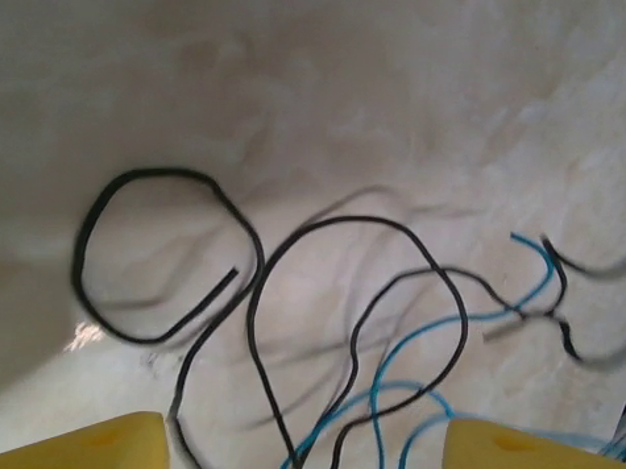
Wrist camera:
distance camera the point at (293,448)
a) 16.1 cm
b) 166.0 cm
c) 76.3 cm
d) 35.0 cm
a
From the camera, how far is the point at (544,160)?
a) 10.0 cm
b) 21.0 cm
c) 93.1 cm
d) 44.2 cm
b
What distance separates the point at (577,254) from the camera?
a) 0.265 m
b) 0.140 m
a
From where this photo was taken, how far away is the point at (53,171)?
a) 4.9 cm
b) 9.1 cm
b
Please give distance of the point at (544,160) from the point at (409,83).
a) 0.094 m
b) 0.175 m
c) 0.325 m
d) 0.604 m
a
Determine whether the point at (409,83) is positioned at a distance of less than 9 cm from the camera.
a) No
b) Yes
a
